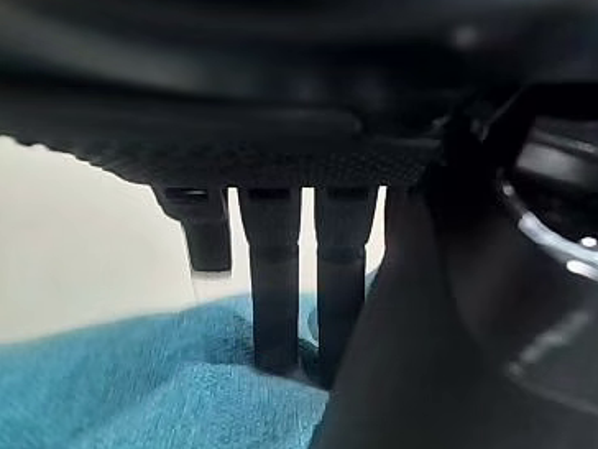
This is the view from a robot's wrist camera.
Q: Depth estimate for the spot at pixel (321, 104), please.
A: 0.064 m
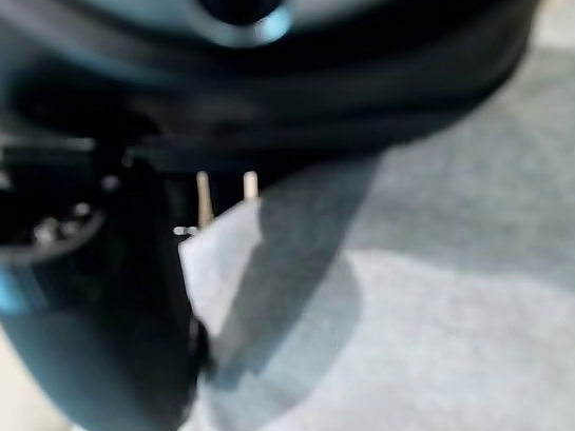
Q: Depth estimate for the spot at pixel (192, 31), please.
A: 0.051 m
